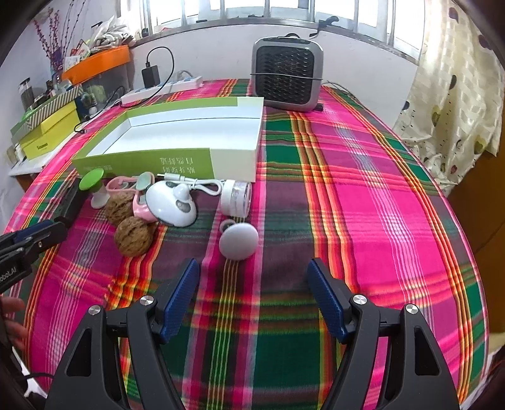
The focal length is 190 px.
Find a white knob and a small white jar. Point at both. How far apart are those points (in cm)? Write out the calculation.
White knob: at (238, 241), depth ≈ 11.5 cm
Small white jar: at (236, 196), depth ≈ 13.4 cm
Difference across the image ≈ 2.8 cm
Depth difference = 13.4 − 11.5 = 1.9 cm
Distance = √(difference across the image² + depth difference²) = √(2.8² + 1.9²) = 3.4 cm
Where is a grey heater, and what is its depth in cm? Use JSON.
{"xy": [287, 74], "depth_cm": 24.3}
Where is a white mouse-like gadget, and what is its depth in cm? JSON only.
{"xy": [170, 203], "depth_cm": 13.0}
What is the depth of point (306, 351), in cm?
8.5
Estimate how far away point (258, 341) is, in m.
0.091
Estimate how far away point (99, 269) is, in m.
0.115
